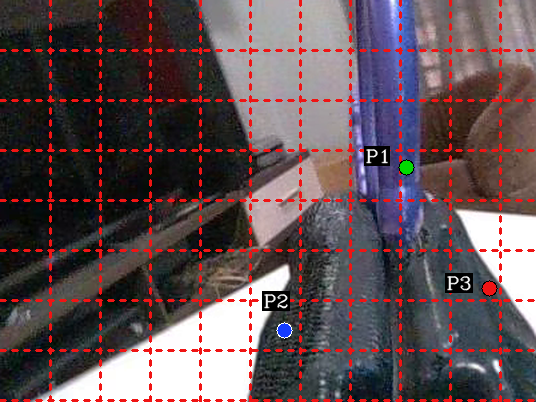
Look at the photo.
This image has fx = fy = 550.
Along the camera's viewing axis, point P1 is 2.9 in out.
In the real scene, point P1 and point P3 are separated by 0.8 in, point to point.
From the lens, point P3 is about 2.6 in away.
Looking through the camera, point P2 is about 2.6 in away.
